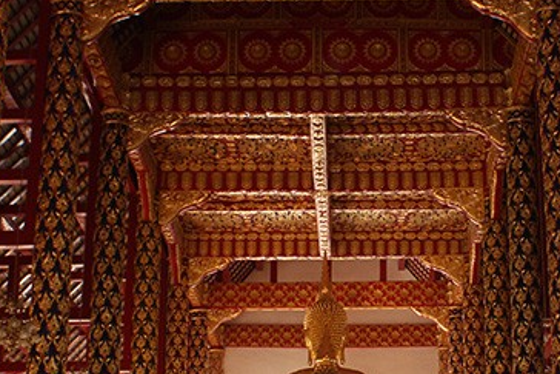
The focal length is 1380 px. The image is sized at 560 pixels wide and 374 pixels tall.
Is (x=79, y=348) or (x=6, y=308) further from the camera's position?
(x=79, y=348)

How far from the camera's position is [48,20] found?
13323 millimetres

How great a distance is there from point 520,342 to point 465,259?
8344 mm

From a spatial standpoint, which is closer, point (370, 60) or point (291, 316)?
point (370, 60)

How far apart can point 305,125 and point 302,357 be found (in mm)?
11224

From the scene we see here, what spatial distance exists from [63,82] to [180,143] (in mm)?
6243

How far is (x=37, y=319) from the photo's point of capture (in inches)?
461

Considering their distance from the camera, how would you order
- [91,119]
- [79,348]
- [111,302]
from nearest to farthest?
[111,302], [91,119], [79,348]

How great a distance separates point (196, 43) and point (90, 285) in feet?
11.9

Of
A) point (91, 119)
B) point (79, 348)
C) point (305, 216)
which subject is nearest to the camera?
point (91, 119)

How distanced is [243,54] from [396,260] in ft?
39.7

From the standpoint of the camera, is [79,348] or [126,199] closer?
[126,199]

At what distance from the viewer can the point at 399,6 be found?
634 inches

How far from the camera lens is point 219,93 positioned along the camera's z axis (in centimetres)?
1614

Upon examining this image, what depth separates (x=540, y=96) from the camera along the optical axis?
1250 cm

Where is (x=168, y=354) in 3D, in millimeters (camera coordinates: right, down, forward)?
(-1714, 2580, 21173)

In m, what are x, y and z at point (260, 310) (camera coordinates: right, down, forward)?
(-0.34, 2.21, 24.70)

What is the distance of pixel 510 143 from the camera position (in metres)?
15.4

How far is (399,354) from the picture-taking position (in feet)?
90.7

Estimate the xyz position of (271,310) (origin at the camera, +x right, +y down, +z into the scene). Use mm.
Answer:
(-154, 2252, 25142)

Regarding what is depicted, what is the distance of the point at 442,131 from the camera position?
18.0 meters

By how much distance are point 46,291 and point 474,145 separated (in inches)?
338

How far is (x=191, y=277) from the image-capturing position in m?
21.8
